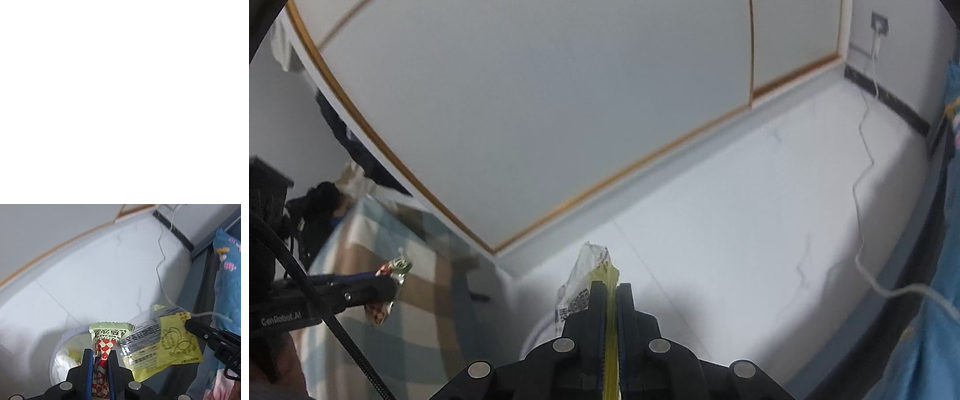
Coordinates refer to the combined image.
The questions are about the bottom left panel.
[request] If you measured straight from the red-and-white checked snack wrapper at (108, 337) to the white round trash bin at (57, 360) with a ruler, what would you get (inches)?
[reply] ~8.9 in
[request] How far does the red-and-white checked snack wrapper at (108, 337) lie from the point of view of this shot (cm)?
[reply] ~12.3 cm
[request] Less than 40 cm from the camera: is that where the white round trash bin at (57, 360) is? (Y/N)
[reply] Y
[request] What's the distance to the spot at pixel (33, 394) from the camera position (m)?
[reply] ~0.389 m
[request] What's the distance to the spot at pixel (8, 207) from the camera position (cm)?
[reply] ~21.0 cm
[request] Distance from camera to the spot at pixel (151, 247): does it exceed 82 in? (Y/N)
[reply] N
